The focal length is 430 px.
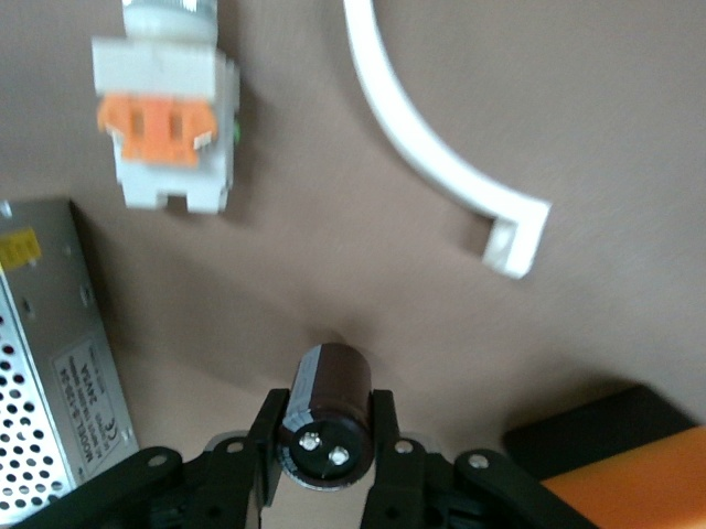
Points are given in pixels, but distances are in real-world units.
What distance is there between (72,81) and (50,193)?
1.68 inches

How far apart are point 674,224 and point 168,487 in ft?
0.64

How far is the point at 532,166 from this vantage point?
159 millimetres

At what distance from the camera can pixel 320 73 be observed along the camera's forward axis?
0.15 m

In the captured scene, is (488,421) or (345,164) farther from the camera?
(488,421)

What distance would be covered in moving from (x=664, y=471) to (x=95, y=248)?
0.23 metres

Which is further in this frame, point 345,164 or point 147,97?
point 345,164

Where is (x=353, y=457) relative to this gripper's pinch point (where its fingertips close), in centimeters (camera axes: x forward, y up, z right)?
(-3.2, 0.4, 0.9)

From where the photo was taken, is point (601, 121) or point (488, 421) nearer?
point (601, 121)

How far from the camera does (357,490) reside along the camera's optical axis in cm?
19.5

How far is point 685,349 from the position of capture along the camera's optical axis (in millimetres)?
178

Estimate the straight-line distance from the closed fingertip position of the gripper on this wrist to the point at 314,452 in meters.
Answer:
0.03

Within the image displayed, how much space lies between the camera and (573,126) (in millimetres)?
156

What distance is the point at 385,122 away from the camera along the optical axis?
14.0 cm

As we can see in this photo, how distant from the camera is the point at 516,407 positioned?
18.5 centimetres

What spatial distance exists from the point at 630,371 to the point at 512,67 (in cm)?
13.4

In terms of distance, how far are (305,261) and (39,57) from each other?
4.67 inches

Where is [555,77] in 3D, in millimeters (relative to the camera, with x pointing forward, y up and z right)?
(152, 69, 71)

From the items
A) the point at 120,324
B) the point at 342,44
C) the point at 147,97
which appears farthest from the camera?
the point at 120,324

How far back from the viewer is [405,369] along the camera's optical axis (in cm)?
18.0

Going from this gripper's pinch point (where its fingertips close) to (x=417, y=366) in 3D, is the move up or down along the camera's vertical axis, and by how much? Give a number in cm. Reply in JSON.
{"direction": "up", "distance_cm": 2.1}

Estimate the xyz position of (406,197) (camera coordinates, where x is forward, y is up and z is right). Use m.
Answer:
(0.162, 0.027, 0.019)

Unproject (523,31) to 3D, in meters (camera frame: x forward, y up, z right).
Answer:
(0.148, 0.083, 0.058)

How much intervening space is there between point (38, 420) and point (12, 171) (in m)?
0.09

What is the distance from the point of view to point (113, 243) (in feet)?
0.55

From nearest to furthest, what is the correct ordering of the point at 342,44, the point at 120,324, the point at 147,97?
the point at 147,97 → the point at 342,44 → the point at 120,324

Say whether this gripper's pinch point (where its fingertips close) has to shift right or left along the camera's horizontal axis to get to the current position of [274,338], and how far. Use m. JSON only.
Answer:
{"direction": "left", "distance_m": 0.024}
